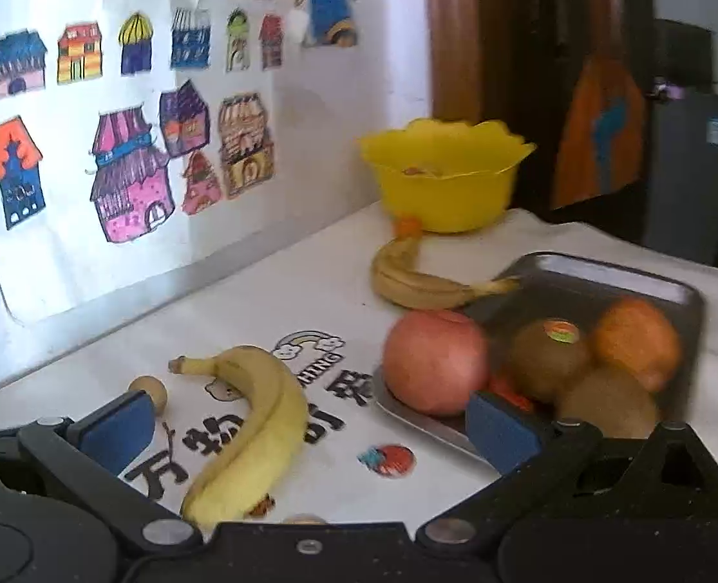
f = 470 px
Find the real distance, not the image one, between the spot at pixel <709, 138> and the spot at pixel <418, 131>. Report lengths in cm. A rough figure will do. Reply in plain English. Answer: Straight-line distance, the spot at pixel <709, 138> to the spot at pixel <418, 131>: 156 cm.
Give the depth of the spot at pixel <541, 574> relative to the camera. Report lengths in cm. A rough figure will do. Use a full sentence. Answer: The spot at pixel <541, 574> is at a depth of 5 cm.
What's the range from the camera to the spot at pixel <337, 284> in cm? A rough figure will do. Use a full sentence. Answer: The image puts the spot at pixel <337, 284> at a depth of 47 cm.
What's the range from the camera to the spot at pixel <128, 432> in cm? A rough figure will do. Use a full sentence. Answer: In camera coordinates, the spot at pixel <128, 432> has a depth of 10 cm.
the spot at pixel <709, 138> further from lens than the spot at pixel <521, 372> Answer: yep
